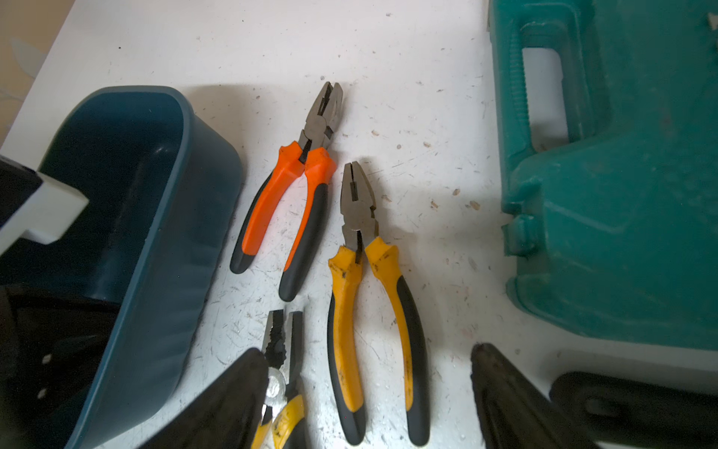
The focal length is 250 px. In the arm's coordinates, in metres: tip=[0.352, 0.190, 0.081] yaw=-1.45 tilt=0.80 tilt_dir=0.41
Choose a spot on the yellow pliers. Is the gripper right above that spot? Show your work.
Yellow pliers: at (360, 229)
Spot straight below the gripper: (396, 339)
Gap right in the image ≈ -0.020 m
Gap up in the image ≈ 0.065 m
Image right, in the arm's axes = (cos(yaw), sin(yaw)) = (cos(-1.45), sin(-1.45)) = (0.121, -0.993)
Image up, in the arm's axes = (-sin(yaw), cos(yaw)) = (0.993, 0.121)
Move = gap right × image right + gap up × image up = -0.020 × (0.121, -0.993) + 0.065 × (0.993, 0.121) = (0.062, 0.028) m
Target = tip + move = (0.352, 0.190) + (0.062, 0.028) = (0.414, 0.218) m
Length of the move = √(0.062² + 0.028²) = 0.068 m
Lined up (within 0.02 m)? 0.068 ≥ 0.02, so no
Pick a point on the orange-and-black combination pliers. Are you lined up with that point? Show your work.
Orange-and-black combination pliers: at (305, 158)
Spot straight below the gripper: (396, 339)
Gap right in the image ≈ -0.069 m
Gap up in the image ≈ 0.126 m
Image right, in the arm's axes = (cos(yaw), sin(yaw)) = (cos(-1.45), sin(-1.45)) = (0.121, -0.993)
Image up, in the arm's axes = (-sin(yaw), cos(yaw)) = (0.993, 0.121)
Move = gap right × image right + gap up × image up = -0.069 × (0.121, -0.993) + 0.126 × (0.993, 0.121) = (0.117, 0.084) m
Target = tip + move = (0.352, 0.190) + (0.117, 0.084) = (0.469, 0.274) m
Length of the move = √(0.117² + 0.084²) = 0.144 m
Lined up (within 0.02 m)? 0.144 ≥ 0.02, so no
